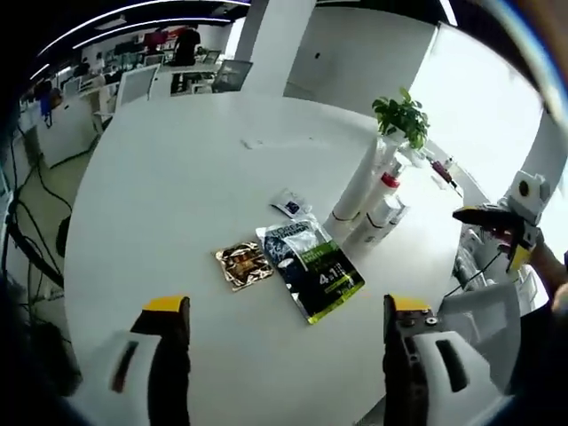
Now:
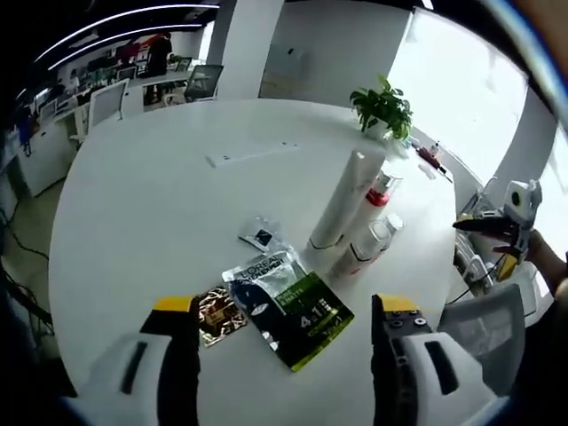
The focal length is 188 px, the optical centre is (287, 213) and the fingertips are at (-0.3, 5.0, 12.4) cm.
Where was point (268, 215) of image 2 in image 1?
[296, 193]
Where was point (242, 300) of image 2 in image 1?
[271, 253]
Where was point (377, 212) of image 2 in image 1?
[390, 192]
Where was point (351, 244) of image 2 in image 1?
[367, 213]
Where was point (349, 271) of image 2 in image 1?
[364, 238]
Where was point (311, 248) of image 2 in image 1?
[332, 220]
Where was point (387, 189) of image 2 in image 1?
[399, 174]
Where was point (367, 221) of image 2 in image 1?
[382, 196]
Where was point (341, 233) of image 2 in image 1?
[358, 211]
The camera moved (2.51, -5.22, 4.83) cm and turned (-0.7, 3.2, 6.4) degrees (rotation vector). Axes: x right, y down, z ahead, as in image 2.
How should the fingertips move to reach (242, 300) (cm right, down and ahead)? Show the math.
In image 1: (271, 253)
Lens distortion: too large to triangulate
Estimated depth ≈ 21.3 cm
Right of the camera ≈ -5.6 cm
Down from the camera ≈ 10.9 cm
From the fingertips = (right, down, depth) - fingertips = (-5.6, 10.9, 21.3) - (-0.3, 5.0, 12.4) = (-5.3, 5.9, 8.9) cm
Would the fingertips close on that exact spot? no
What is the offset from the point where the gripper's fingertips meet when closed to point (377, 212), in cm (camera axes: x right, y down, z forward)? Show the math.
In image 1: (390, 192)
Lens distortion: too large to triangulate
Estimated depth ≈ 22.6 cm
Right of the camera ≈ 11.8 cm
Down from the camera ≈ -0.1 cm
From the fingertips = (right, down, depth) - fingertips = (11.8, -0.1, 22.6) - (-0.3, 5.0, 12.4) = (12.1, -5.1, 10.2) cm
Would the fingertips close on that exact spot? no
